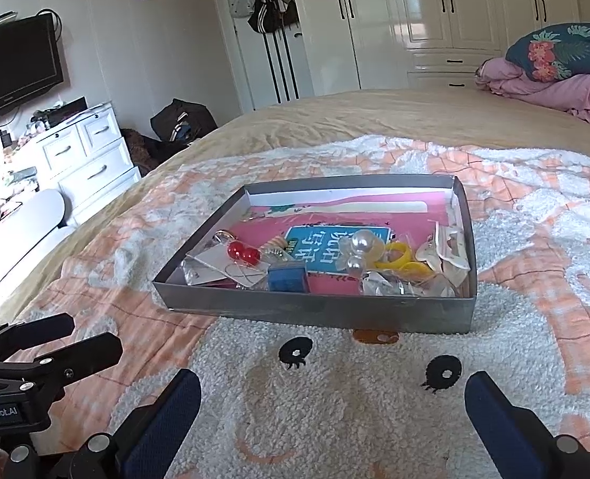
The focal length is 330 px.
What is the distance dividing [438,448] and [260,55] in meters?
3.63

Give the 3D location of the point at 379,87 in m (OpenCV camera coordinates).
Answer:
(0.648, -1.270, 2.431)

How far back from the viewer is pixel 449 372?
19.3 cm

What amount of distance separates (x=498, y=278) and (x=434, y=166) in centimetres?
25.2

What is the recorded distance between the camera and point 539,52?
0.84m

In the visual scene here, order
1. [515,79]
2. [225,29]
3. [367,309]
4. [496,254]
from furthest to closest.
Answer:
1. [225,29]
2. [515,79]
3. [496,254]
4. [367,309]

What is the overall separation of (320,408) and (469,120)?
888 millimetres

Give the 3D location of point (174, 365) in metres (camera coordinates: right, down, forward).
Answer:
(-0.107, 0.104, 0.253)

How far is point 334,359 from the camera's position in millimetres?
230

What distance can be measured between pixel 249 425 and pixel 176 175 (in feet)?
2.32

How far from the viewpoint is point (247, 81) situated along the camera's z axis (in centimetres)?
328.3

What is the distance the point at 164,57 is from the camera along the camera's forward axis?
2224 millimetres

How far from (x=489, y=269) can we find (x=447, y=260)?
62mm

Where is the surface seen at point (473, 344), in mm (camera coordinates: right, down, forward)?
(129, 74, 203)

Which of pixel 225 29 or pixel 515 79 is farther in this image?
pixel 225 29

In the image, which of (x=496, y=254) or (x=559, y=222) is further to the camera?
(x=559, y=222)

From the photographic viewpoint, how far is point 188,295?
301 millimetres

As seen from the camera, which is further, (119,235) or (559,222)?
(119,235)

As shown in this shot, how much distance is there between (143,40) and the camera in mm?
1966

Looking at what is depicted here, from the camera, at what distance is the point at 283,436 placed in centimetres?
17.9

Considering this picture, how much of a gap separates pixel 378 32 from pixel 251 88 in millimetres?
1591

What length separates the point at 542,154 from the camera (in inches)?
18.40

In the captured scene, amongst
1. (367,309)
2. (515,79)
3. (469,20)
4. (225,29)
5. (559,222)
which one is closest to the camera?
(367,309)
